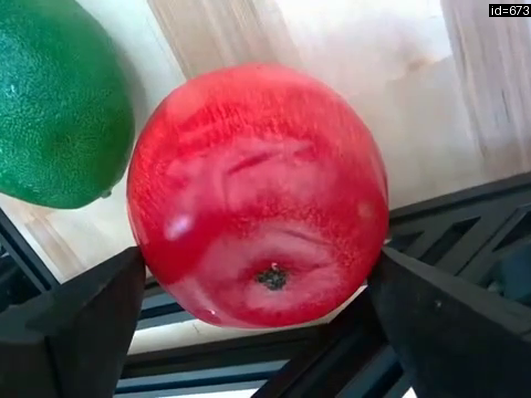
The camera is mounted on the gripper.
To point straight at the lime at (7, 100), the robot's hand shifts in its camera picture up.
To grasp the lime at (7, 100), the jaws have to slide left.
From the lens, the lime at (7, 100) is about 10 cm away.
